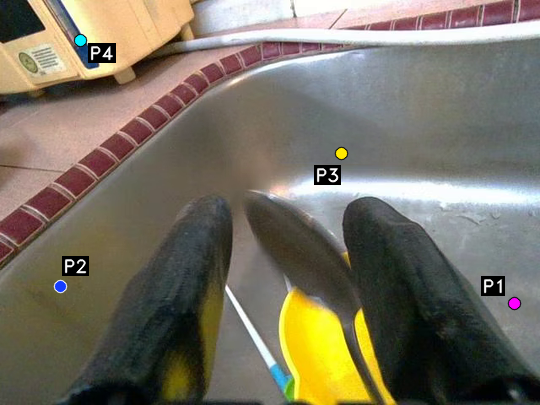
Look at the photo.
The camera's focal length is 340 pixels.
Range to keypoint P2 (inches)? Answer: 7.6 inches.
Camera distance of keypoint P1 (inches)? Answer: 9.0 inches.
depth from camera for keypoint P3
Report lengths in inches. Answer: 12.3 inches.
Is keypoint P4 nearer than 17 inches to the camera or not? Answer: Yep.
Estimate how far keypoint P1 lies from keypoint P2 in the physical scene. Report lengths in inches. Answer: 11.5 inches.
